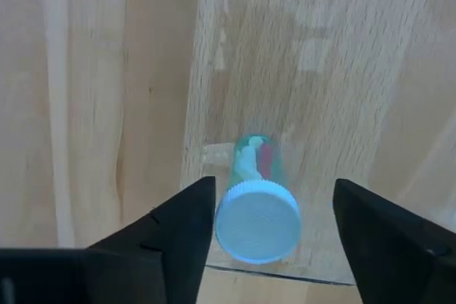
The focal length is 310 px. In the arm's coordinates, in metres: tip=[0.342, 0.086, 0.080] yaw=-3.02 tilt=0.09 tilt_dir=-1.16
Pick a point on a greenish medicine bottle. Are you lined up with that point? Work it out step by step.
Greenish medicine bottle: at (258, 214)
Going straight down, the gripper lands at: (276, 192)
Gap right in the picture ≈ -0.007 m
Gap up in the picture ≈ 0.001 m
Picture right, in the arm's axes = (cos(yaw), sin(yaw)) = (cos(-3.02), sin(-3.02)) = (-0.993, -0.121)
Picture up, in the arm's axes = (-sin(yaw), cos(yaw)) = (0.121, -0.993)
Move = gap right × picture right + gap up × picture up = -0.007 × (-0.993, -0.121) + 0.001 × (0.121, -0.993) = (0.007, 0.000) m
Goal = tip + move = (0.342, 0.086) + (0.007, 0.000) = (0.349, 0.086) m
Distance to move = √(0.007² + 0.000²) = 0.007 m
Lined up (within 0.02 m)? 0.007 < 0.02, so yes
